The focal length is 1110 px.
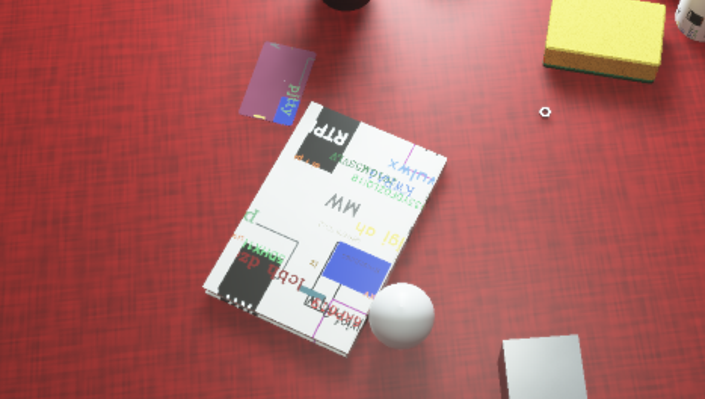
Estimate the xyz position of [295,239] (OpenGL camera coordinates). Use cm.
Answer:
(-5.1, -3.6, -101.0)

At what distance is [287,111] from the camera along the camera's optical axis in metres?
1.083

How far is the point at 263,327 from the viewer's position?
99.2cm

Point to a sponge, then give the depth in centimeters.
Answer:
[604, 37], 106.1 centimeters

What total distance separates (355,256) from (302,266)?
4.8 centimetres

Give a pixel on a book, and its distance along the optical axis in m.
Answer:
(326, 228), 1.012 m

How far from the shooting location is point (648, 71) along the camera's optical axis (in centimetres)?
105.9

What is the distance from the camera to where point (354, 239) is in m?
1.007

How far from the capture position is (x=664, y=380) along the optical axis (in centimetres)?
95.3

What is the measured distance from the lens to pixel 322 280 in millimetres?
992

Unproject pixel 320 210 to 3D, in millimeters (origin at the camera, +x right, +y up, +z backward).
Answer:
(-29, -10, -1020)

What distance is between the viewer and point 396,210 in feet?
3.336

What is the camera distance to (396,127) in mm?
1071

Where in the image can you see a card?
[278, 83]
